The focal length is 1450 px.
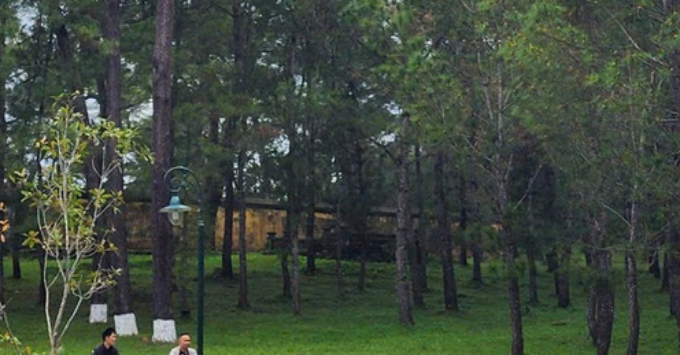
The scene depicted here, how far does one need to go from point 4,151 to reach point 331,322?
1058 centimetres

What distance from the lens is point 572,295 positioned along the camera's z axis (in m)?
51.2

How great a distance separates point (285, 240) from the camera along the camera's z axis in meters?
49.5

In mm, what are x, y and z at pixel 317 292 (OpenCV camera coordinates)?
(-795, 3966, 50031)

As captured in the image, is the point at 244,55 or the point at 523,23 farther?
the point at 244,55

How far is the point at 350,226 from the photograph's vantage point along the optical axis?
56.4 meters

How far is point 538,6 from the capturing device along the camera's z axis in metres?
29.4

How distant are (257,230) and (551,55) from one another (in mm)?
34234

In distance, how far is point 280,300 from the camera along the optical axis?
156 ft

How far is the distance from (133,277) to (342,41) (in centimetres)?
1188

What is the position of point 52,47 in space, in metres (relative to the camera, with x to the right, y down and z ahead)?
(-9.12, -4.15, 45.40)

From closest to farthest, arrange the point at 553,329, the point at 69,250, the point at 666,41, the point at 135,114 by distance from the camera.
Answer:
1. the point at 69,250
2. the point at 666,41
3. the point at 553,329
4. the point at 135,114

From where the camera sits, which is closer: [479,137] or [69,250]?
[69,250]

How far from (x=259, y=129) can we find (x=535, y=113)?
14.3m

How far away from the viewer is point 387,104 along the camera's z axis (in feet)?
157

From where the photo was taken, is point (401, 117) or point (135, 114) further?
point (135, 114)

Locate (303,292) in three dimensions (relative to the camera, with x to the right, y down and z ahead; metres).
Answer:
(-1.26, 3.94, 49.70)

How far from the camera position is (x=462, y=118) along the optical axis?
112ft

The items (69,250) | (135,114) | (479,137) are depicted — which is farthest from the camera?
(135,114)

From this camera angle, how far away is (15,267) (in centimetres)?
4876

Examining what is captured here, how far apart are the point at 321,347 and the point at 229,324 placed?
21.5 ft

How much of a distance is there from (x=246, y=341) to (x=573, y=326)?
10.4 meters

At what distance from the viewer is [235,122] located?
150 ft
